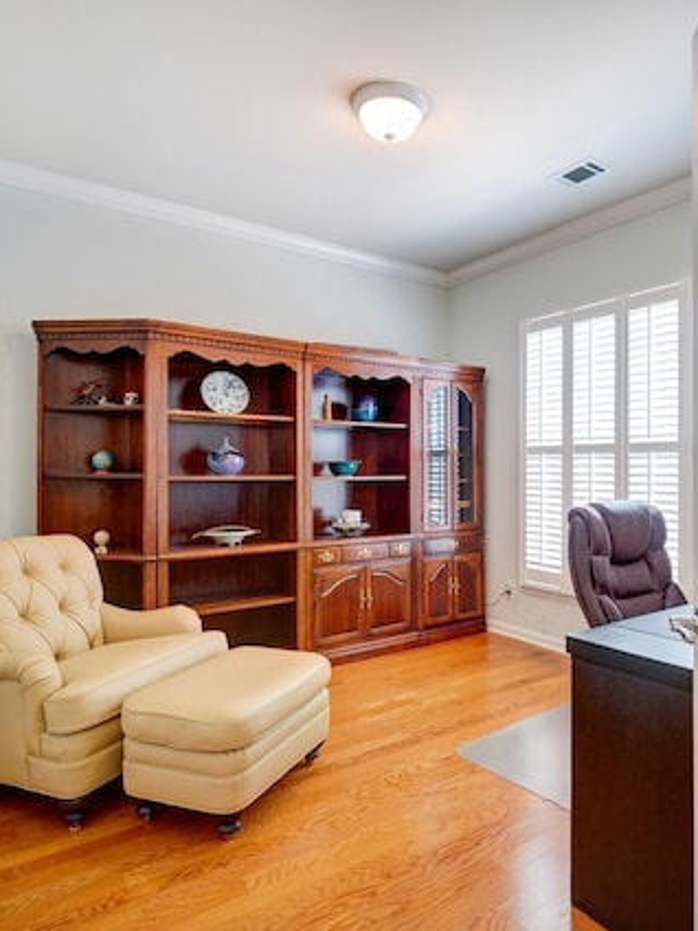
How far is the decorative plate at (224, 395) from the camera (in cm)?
381.4
